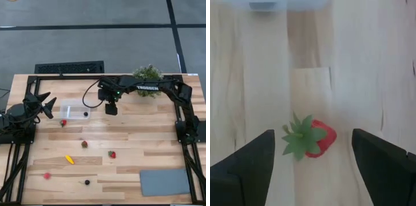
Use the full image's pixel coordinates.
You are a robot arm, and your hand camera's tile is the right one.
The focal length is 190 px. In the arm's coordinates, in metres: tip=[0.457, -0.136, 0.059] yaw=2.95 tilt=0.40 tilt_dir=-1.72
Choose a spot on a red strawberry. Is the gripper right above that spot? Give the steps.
Red strawberry: pixel (309, 138)
Going straight down, the gripper lands at: (309, 127)
Offset right in the picture ≈ 0.001 m
Offset up in the picture ≈ -0.010 m
Picture right, in the arm's axes = (cos(yaw), sin(yaw)) = (cos(2.95), sin(2.95)) = (-0.982, 0.190)
Picture up, in the arm's axes = (-sin(yaw), cos(yaw)) = (-0.190, -0.982)
Move = offset right * picture right + offset up * picture up = 0.001 * (-0.982, 0.190) + (-0.010) * (-0.190, -0.982) = (0.001, 0.010) m
New position = tip + move = (0.457, -0.136) + (0.001, 0.010) = (0.458, -0.126) m
Distance to move = sqrt(0.001^2 + 0.010^2) = 0.010 m
Lined up (within 0.02 m)? 0.010 < 0.02, so yes
